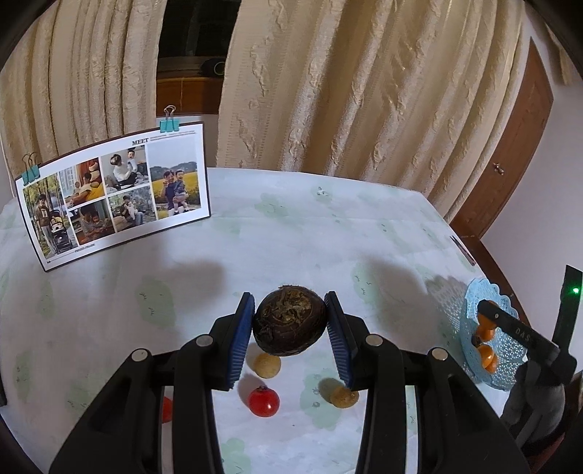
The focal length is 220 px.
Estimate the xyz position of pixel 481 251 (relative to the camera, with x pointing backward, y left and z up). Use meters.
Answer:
(-1.830, -2.175, -0.118)

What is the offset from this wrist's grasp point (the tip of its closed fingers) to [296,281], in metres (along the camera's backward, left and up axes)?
(-0.152, -0.010, -0.017)

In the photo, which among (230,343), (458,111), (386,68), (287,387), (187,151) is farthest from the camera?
(458,111)

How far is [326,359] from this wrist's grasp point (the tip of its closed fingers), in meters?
0.133

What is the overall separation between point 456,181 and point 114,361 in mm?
1221

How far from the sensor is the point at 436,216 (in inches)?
20.59

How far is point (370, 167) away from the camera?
677 mm

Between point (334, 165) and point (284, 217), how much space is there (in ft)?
1.180

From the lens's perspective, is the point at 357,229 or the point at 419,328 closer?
the point at 419,328

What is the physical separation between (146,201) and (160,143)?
7.9cm

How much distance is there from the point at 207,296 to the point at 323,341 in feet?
0.460

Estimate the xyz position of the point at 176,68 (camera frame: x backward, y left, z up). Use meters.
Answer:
(-0.463, 0.340, 0.523)

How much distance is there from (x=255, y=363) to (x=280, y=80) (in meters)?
0.582

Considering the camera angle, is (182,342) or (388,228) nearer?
(182,342)

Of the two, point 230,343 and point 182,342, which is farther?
point 182,342

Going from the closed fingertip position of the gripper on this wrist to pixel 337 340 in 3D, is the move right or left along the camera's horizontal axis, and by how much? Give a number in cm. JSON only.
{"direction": "right", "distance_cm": 2.1}

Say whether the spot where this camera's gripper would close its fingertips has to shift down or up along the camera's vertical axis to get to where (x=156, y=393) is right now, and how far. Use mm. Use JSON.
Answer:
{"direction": "down", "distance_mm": 17}

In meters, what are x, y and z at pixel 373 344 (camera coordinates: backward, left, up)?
(-0.071, -0.030, -0.037)

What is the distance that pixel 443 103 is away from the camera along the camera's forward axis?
1.778 ft

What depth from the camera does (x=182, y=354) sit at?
64mm

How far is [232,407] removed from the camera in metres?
0.161

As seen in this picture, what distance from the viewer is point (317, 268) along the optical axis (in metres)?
0.305

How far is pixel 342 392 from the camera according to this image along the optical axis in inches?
6.87

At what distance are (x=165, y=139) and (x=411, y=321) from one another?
16.30 inches

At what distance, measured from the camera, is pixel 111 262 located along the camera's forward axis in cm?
22.8

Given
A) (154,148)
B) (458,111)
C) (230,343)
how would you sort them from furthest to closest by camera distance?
(458,111)
(154,148)
(230,343)

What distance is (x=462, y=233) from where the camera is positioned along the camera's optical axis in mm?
1592
